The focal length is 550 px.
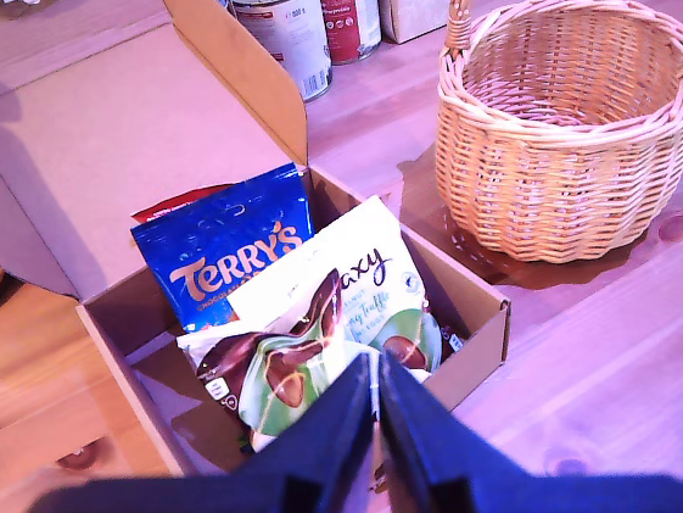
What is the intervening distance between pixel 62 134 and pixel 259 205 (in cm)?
19.6

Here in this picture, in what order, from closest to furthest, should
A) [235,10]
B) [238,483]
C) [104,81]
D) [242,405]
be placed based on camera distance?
[238,483] → [242,405] → [104,81] → [235,10]

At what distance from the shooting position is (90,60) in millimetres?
473

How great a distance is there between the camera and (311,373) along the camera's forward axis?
0.951ft

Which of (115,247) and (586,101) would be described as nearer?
(115,247)

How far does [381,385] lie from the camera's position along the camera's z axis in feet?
0.371

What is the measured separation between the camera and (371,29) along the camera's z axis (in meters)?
0.670

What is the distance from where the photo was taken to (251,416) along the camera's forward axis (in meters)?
0.298

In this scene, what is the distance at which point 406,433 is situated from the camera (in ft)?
0.303

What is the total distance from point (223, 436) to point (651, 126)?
326mm

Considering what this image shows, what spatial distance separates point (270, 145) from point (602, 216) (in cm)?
25.0

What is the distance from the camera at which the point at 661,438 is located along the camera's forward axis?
314 mm

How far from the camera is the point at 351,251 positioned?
35.4 cm

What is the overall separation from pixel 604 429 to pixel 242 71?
1.192 ft

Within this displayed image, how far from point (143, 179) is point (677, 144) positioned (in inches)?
14.75

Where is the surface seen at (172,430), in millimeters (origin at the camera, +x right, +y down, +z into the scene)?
(-111, 114, 367)

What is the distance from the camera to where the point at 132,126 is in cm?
44.5

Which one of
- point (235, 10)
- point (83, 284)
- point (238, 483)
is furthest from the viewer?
point (235, 10)

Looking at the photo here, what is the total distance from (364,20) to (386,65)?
5.7cm

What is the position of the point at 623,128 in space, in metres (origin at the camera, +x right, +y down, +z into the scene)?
(0.170, -0.077, 0.327)

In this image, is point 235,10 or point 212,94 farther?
point 235,10

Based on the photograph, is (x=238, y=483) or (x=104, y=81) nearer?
(x=238, y=483)

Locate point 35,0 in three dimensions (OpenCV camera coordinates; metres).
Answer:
(-0.245, -0.205, 0.446)
